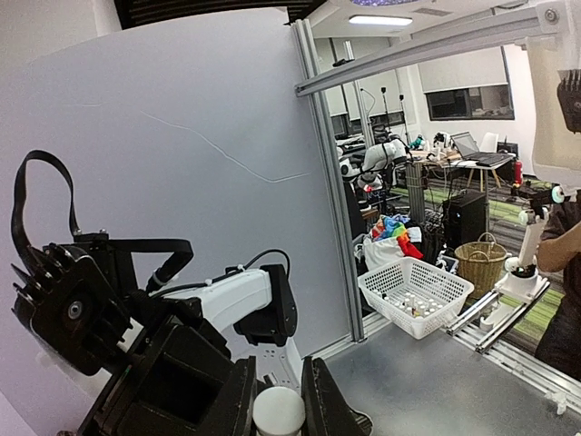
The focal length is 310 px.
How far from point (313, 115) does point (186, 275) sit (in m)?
0.460

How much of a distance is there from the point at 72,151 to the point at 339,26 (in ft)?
14.087

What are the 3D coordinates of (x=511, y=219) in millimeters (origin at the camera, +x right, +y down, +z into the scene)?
(2580, 77, 2835)

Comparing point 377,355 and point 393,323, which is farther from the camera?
point 393,323

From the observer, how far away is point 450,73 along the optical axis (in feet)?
13.979

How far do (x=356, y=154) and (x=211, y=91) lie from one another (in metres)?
2.037

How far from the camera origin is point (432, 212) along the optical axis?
317.1 centimetres

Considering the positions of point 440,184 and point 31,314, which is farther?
point 440,184

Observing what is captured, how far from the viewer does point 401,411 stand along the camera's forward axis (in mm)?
589

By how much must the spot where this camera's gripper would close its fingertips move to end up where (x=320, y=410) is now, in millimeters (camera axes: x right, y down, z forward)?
(8, -6, -32)

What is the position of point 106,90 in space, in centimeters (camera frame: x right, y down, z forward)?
(-34.6, -23.9, 50.7)

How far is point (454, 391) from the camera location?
1.933 ft

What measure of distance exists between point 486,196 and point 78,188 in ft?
9.432

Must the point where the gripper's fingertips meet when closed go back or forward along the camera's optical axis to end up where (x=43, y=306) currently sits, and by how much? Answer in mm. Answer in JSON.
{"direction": "back", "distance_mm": 18}

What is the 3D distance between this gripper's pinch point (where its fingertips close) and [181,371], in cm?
6.5

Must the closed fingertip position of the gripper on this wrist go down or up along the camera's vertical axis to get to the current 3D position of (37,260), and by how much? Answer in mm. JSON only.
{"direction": "up", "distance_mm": 36}

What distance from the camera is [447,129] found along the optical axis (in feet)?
15.547

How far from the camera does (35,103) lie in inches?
17.74

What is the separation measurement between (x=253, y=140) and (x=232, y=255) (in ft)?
0.846

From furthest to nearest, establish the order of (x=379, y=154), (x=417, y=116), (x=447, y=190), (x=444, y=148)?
(x=417, y=116)
(x=447, y=190)
(x=444, y=148)
(x=379, y=154)

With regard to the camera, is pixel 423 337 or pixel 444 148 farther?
pixel 444 148

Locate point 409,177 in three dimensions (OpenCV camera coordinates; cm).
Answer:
(127.9, -35.2, 292.7)

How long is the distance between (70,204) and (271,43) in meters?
0.546

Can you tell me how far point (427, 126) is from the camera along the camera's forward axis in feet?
16.689

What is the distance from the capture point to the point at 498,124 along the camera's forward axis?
3805 mm

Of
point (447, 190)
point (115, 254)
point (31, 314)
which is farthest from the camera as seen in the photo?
point (447, 190)

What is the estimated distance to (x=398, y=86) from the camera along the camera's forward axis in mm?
5020
